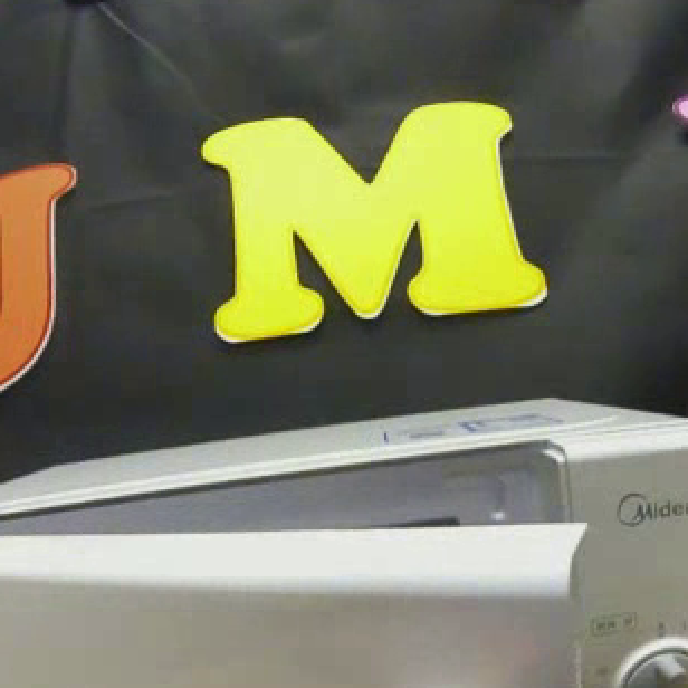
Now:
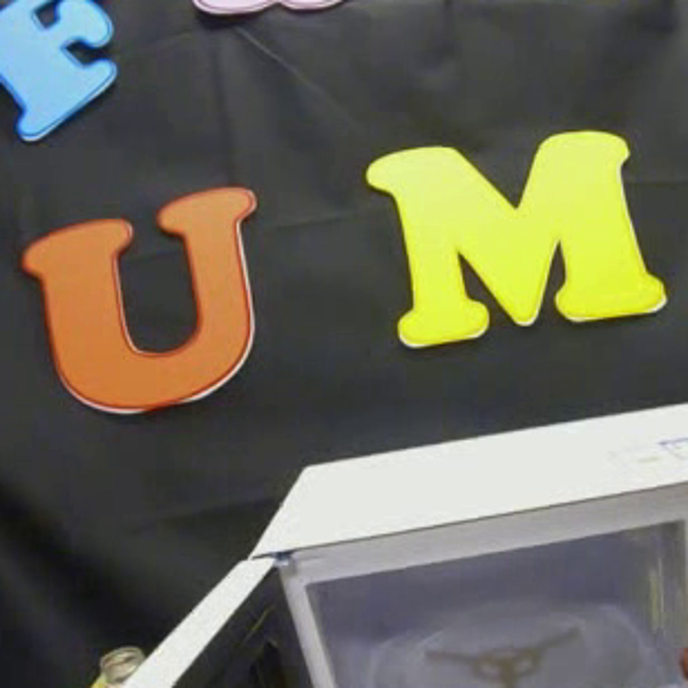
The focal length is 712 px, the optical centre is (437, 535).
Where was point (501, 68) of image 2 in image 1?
[373, 38]
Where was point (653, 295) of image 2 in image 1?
[529, 286]
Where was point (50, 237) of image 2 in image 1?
out of view
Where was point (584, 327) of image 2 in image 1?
[442, 322]
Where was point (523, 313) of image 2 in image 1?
[367, 304]
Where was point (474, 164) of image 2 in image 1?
[326, 136]
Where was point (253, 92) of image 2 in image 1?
[99, 67]
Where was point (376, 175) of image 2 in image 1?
[212, 148]
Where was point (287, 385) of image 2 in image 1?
[90, 383]
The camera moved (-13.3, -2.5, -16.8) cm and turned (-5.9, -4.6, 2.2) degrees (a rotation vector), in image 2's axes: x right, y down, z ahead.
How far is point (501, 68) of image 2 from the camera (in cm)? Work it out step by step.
Match in image 1: (373, 38)
Lens distortion: too large to triangulate
Estimated depth ≈ 72.0 cm
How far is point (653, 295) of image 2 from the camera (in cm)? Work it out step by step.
Match in image 1: (529, 286)
Lens distortion: too large to triangulate
Estimated depth ≈ 81.2 cm
